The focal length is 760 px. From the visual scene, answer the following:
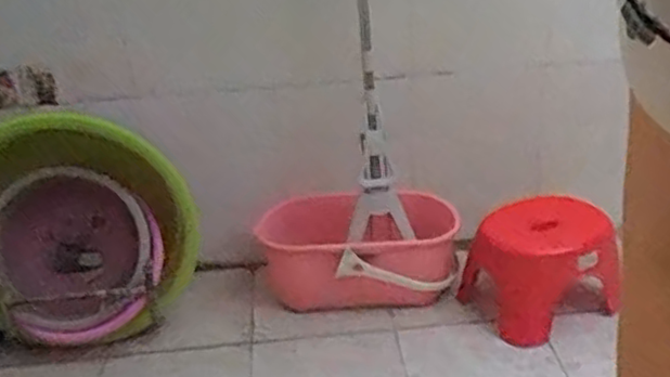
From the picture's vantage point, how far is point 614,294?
1559 millimetres

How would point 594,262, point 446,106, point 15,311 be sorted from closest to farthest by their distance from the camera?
point 15,311 → point 594,262 → point 446,106

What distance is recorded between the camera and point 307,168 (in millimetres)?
1699

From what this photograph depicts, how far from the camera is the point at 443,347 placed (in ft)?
4.918

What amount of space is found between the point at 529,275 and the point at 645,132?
1287 mm

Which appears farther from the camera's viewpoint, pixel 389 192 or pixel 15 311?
pixel 389 192

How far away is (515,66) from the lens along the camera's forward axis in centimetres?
186.3

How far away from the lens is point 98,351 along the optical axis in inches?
59.06

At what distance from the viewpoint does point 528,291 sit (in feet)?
5.113

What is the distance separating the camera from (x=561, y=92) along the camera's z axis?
190.1 cm

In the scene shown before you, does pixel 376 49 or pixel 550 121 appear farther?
pixel 550 121

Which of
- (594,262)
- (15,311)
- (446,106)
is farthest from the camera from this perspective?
(446,106)

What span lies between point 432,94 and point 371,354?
0.612 meters

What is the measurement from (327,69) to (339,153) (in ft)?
0.811

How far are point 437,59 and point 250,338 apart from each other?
75.7cm

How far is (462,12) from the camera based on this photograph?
1.765m

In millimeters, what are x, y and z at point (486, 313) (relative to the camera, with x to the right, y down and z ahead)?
(312, 258, 1558)

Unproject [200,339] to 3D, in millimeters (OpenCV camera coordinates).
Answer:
(-288, 323, 1615)

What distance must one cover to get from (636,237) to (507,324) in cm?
121.9

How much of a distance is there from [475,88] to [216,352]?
0.859m

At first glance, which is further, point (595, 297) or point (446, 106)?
point (446, 106)

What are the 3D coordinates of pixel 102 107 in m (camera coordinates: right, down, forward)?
(-0.428, -0.149, 1.396)

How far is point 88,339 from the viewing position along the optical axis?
1.471 m
